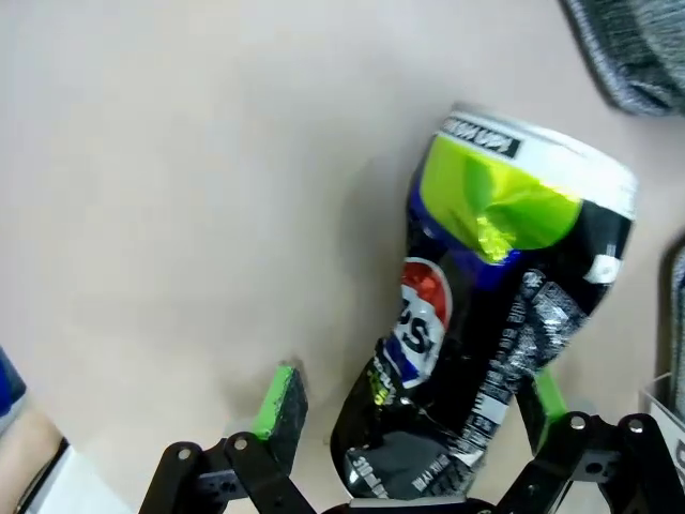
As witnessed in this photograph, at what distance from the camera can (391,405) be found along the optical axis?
11.8 cm

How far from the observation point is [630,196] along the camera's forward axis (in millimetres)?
65

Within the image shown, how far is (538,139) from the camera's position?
2.68 inches

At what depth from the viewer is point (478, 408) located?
0.10 metres

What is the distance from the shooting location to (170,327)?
155mm

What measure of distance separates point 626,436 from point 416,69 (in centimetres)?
12.7

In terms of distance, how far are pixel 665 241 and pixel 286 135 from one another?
158 millimetres

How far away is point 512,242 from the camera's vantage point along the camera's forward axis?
0.252 feet

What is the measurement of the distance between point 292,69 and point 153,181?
2.60 inches

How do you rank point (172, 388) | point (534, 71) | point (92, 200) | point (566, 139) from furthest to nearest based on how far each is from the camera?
1. point (172, 388)
2. point (92, 200)
3. point (534, 71)
4. point (566, 139)

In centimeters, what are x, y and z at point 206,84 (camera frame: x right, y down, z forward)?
(-4.7, -6.2, 11.9)

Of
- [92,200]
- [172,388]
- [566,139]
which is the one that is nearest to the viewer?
[566,139]

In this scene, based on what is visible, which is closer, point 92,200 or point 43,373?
point 92,200

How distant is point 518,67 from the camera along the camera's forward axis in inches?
4.30

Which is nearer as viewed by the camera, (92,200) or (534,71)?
(534,71)

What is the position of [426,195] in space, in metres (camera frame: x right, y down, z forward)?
(0.020, -0.016, 0.091)

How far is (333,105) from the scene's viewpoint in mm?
120

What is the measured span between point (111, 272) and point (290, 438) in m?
0.10

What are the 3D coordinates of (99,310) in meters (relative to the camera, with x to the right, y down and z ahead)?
(-0.114, 0.022, 0.156)

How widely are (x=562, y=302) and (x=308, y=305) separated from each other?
0.303ft

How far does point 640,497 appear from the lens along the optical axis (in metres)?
0.06

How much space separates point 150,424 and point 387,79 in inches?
7.82

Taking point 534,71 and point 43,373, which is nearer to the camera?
point 534,71
